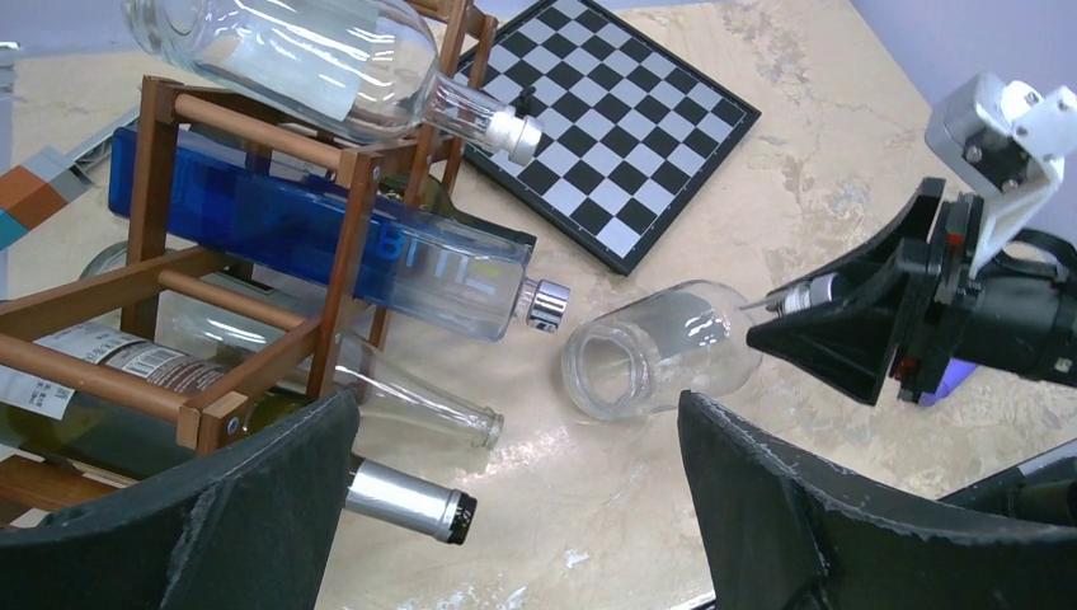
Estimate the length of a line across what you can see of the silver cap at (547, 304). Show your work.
True size ≈ 3.3 cm
Edges: (540, 329), (555, 283)
Size in the image = sqrt((555 - 540)^2 + (329 - 283)^2) = 48 px
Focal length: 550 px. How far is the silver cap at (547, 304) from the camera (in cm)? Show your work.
Distance from the camera = focal length * true size / size in the image = 550 * 3.3 / 48 = 37.8 cm
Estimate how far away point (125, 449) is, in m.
0.27
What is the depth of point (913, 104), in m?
0.78
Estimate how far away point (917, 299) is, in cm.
25.4
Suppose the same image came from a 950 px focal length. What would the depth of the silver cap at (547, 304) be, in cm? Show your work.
Distance from the camera = focal length * true size / size in the image = 950 * 3.3 / 48 = 65.3 cm
